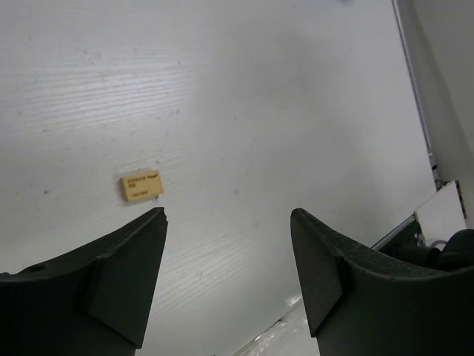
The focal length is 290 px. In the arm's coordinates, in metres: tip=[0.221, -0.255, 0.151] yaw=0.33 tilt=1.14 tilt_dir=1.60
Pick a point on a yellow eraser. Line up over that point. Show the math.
Yellow eraser: pixel (142, 185)
Going straight down, the gripper lands at: (149, 220)
Gap right in the image ≈ -0.011 m
Gap up in the image ≈ 0.029 m
Image right, in the arm's axes = (cos(yaw), sin(yaw)) = (cos(0.33), sin(0.33)) = (0.946, 0.324)
Image up, in the arm's axes = (-sin(yaw), cos(yaw)) = (-0.324, 0.946)
Move = gap right · image right + gap up · image up = -0.011 · (0.946, 0.324) + 0.029 · (-0.324, 0.946) = (-0.020, 0.024) m
New position = tip + move = (0.221, -0.255) + (-0.020, 0.024) = (0.201, -0.231) m
Distance to move = √((-0.020)² + 0.024²) = 0.031 m
Lined up before moving (within 0.02 m)? 0.031 ≥ 0.02, so no
